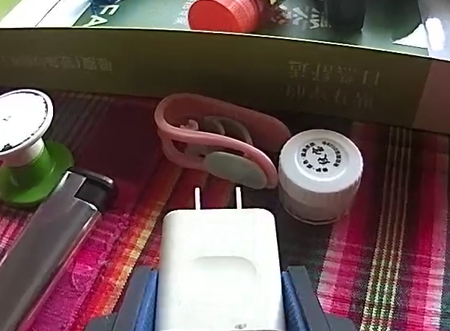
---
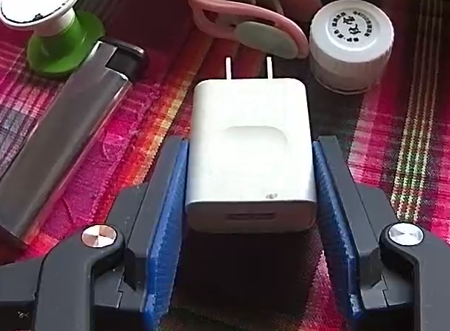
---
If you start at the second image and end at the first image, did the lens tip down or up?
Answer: up
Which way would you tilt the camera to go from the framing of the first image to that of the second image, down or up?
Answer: down
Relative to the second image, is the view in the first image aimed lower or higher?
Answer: higher
